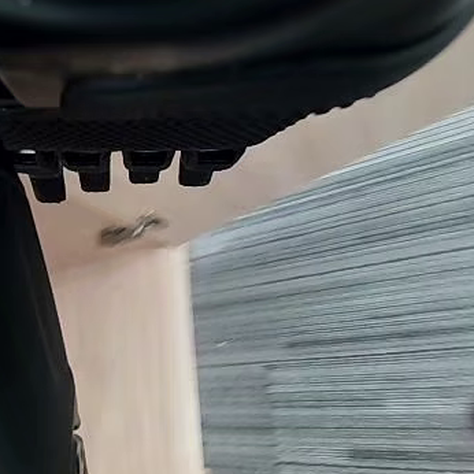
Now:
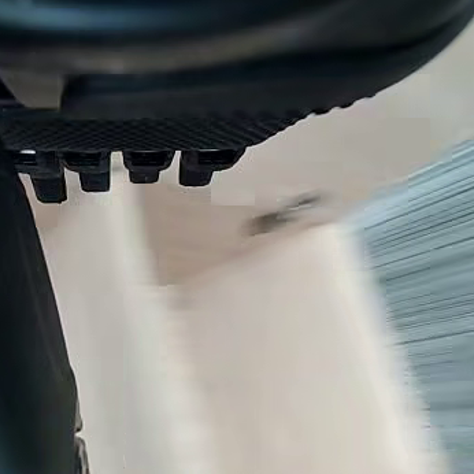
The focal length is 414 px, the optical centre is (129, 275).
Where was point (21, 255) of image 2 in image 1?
on the gripper
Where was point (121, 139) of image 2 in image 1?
on the gripper
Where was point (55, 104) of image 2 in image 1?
on the gripper
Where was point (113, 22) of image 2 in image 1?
on the gripper
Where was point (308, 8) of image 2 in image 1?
on the gripper
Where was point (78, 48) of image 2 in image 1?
on the gripper
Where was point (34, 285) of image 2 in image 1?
on the gripper
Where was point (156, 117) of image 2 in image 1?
on the gripper
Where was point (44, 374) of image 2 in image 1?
on the gripper
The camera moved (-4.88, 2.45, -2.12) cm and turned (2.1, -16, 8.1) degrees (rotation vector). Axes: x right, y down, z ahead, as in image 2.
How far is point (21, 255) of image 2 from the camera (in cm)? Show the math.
Same point in image 1: it moves with the camera, so can't triangulate
Estimated depth ~ 6.3 cm
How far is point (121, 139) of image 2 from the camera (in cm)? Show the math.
Same point in image 1: it moves with the camera, so can't triangulate
Estimated depth ~ 7.8 cm
